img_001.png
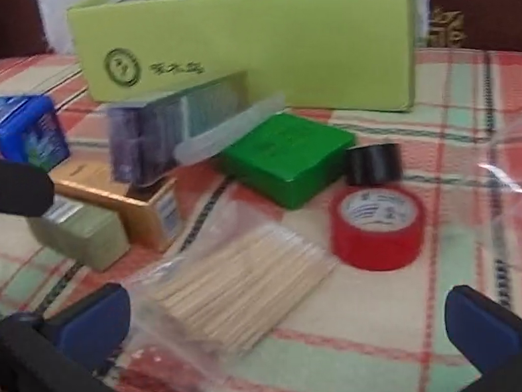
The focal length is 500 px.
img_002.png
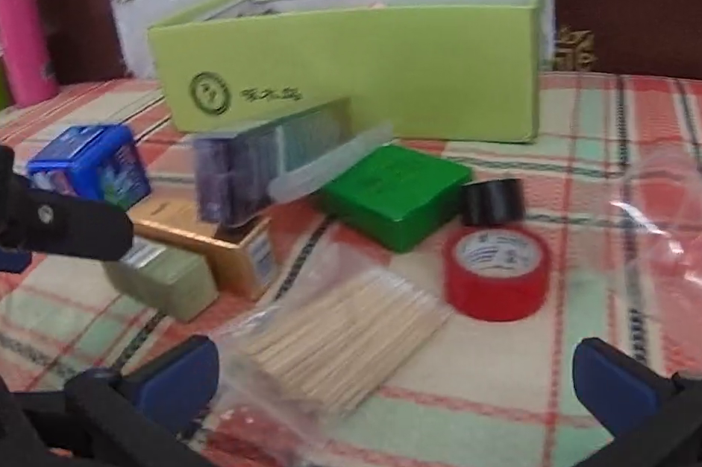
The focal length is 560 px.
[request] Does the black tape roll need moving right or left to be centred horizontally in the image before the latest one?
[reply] left
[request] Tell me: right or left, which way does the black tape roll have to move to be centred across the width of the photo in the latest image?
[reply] left
